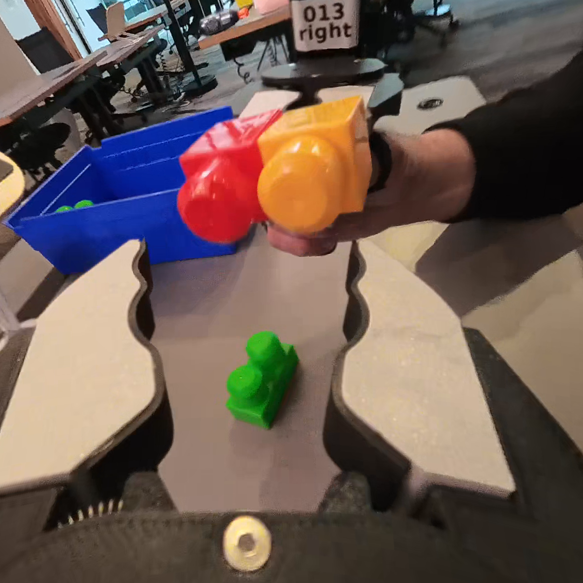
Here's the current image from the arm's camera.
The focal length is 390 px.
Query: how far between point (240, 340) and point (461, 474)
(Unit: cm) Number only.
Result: 29.8
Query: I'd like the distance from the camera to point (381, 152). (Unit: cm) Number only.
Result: 20.5
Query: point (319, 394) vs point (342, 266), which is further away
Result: point (342, 266)
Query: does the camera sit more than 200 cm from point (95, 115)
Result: yes
